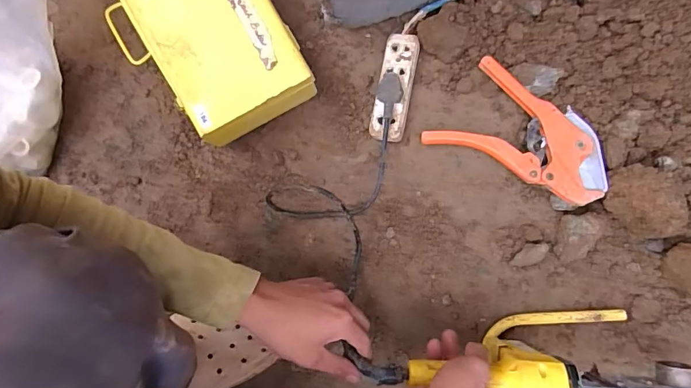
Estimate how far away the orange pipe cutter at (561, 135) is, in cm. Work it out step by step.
Edges: (421, 134), (607, 189)
Real size parallel to the image plane ≈ 24.3 cm
Size in the image = √((607 − 421)² + (189 − 134)²) = 194 px
Focal length ≈ 450 px
Depth = focal length × real size ÷ size in the image = 450 × 24.3 ÷ 194 = 56.4 cm
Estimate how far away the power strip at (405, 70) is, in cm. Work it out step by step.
Edges: (410, 34), (389, 141)
Real size parallel to the image plane ≈ 14.5 cm
Size in the image = √((410 − 389)² + (141 − 34)²) = 109 px
Depth = focal length × real size ÷ size in the image = 450 × 14.5 ÷ 109 = 59.9 cm
